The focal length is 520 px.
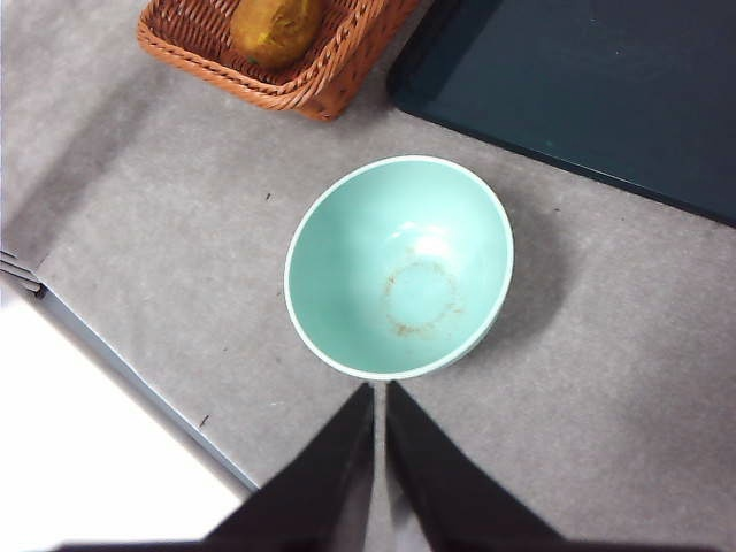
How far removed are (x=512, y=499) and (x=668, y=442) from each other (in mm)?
207

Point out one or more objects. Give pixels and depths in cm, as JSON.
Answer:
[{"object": "bowl", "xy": [399, 267], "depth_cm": 31.8}, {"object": "desk", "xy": [598, 391], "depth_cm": 25.8}]

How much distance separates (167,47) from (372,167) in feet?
0.661

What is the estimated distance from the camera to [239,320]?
34.4 centimetres

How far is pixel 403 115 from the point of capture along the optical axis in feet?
1.173

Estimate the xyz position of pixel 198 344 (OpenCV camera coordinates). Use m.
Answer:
(-0.120, 0.047, 0.348)

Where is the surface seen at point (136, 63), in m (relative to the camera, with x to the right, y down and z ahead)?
(-0.222, -0.194, 0.480)

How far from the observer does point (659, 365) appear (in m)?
0.252

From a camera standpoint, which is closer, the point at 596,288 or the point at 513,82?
the point at 596,288

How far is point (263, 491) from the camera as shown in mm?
77

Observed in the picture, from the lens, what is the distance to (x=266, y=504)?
74 mm

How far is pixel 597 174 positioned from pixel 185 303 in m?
0.278

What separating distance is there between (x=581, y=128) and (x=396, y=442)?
0.876ft

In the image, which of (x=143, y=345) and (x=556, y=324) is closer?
(x=556, y=324)

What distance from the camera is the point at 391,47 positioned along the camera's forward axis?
0.383 m

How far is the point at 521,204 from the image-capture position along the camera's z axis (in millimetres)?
306

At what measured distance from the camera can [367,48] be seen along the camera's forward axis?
0.350 m

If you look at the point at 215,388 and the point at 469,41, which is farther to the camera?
the point at 469,41
